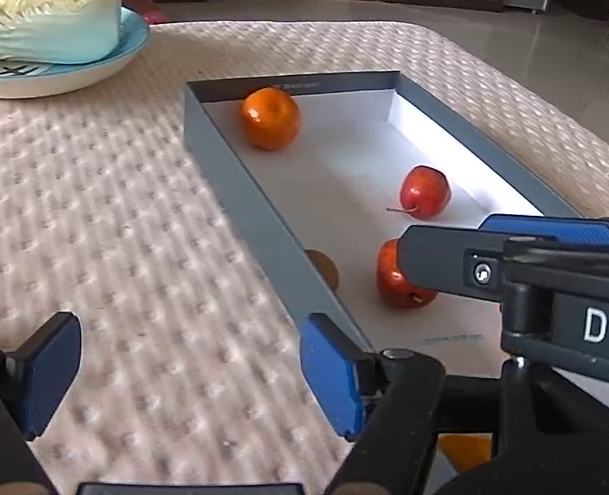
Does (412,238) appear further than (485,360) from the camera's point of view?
No

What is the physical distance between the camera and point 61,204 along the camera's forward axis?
0.979ft

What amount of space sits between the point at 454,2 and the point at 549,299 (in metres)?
3.150

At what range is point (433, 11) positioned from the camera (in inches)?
108.68

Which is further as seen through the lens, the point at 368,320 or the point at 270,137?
the point at 270,137

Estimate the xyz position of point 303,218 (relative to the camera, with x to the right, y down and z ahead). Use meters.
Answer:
(-0.001, -0.016, 0.325)

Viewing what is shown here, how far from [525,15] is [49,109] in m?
3.470

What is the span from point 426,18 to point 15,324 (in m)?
2.744

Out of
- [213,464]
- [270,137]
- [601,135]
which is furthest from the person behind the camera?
[601,135]

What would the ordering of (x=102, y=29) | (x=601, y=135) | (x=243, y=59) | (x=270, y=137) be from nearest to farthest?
(x=270, y=137) → (x=102, y=29) → (x=243, y=59) → (x=601, y=135)

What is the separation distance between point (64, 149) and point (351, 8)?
2446 mm

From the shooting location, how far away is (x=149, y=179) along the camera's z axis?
33.2cm

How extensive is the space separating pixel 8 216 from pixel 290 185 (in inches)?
6.55

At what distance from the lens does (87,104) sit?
1.280 feet

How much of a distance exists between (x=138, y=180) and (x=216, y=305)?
10.8 centimetres

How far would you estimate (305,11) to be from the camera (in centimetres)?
235.1

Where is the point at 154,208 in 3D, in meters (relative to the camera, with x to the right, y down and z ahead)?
(-0.083, -0.021, 0.312)

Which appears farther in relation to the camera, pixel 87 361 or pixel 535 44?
pixel 535 44

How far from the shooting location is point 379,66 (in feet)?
1.816

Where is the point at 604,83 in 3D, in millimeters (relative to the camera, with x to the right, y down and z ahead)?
(1504, -735, 2466)

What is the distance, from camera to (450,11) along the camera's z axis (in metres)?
2.846

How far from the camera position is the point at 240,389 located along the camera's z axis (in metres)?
0.231

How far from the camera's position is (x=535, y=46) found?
269.4 cm
